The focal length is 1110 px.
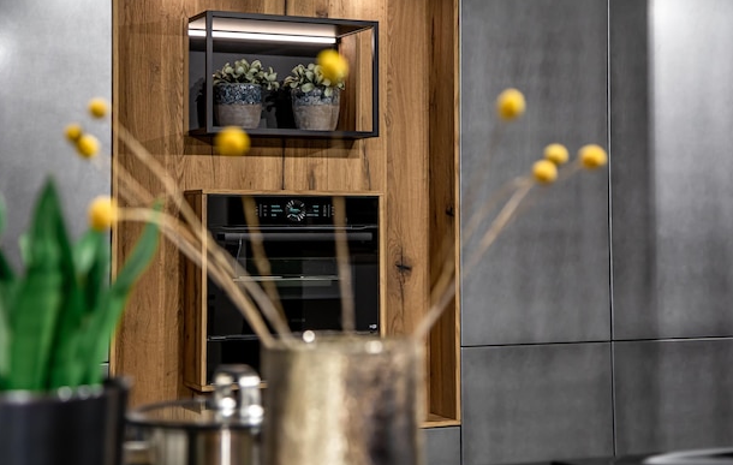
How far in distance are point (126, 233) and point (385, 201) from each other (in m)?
0.88

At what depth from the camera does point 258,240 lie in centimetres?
348

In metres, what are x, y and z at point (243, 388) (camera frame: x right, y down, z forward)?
(-0.13, 0.17, 1.20)

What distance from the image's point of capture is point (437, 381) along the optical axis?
3.83 meters

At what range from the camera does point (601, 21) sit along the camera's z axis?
3901mm

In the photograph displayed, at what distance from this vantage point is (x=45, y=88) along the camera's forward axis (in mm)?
3160

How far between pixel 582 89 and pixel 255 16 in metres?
1.18

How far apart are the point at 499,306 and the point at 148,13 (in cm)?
150

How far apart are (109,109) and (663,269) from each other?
6.62 feet

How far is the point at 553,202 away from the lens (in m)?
3.82

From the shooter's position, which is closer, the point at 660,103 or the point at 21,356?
the point at 21,356

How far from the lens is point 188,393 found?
3.56 meters

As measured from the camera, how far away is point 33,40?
124 inches

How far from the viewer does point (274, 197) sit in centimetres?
353

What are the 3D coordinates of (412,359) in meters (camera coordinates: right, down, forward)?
(0.04, 0.11, 0.95)

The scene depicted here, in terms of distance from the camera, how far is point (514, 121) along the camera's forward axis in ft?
12.3

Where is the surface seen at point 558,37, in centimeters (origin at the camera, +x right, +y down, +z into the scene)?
(66, -67, 384)

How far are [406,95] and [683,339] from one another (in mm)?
1333

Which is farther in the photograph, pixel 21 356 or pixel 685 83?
pixel 685 83

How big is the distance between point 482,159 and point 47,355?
2.80 meters
